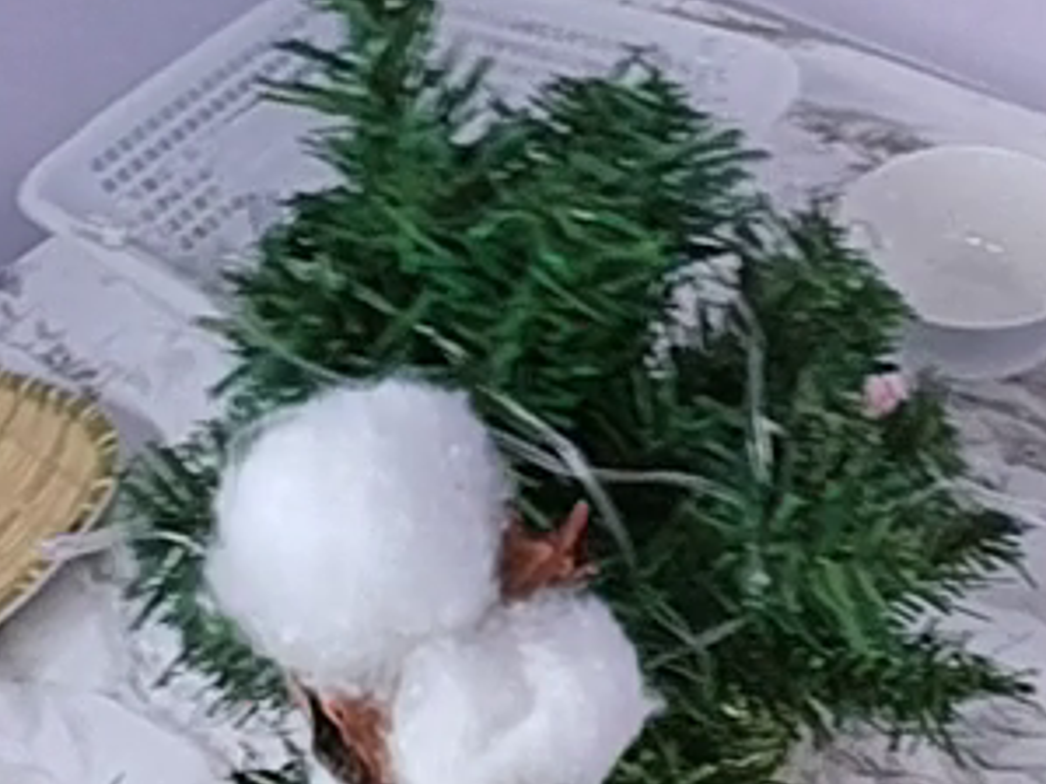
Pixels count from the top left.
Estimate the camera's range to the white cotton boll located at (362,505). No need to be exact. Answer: Approx. 95 millimetres
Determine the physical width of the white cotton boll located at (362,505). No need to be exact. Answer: Approx. 27 millimetres
